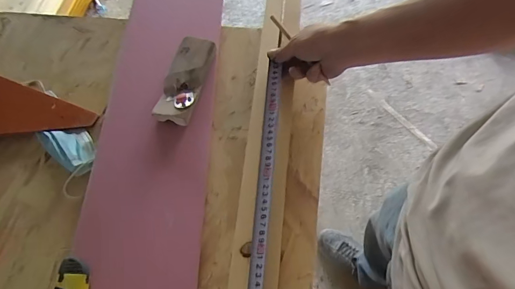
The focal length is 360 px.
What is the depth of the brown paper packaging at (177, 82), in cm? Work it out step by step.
Opposite edges: (202, 38), (168, 120)
Physical span: about 14.0 cm
Span in pixels = sqrt((202 - 168)^2 + (120 - 38)^2) = 89 px
Depth = focal length * physical span / span in pixels = 360 * 14.0 / 89 = 56.6 cm
